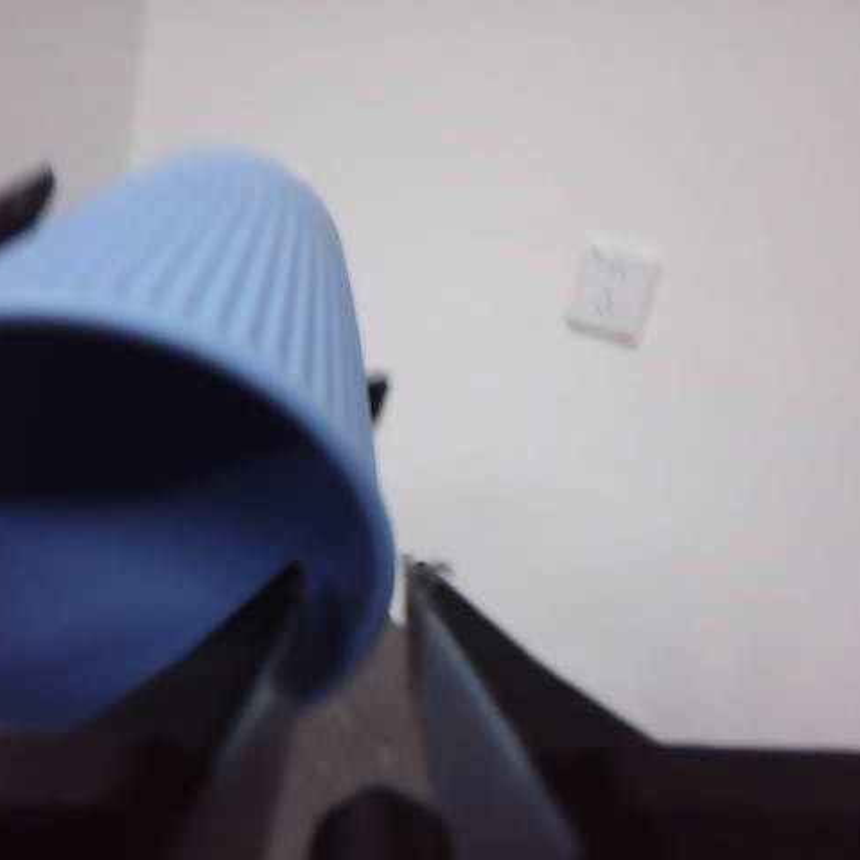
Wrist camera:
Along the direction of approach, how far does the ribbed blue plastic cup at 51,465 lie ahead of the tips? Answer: 3.4 centimeters
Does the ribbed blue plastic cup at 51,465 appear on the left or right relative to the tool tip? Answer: left
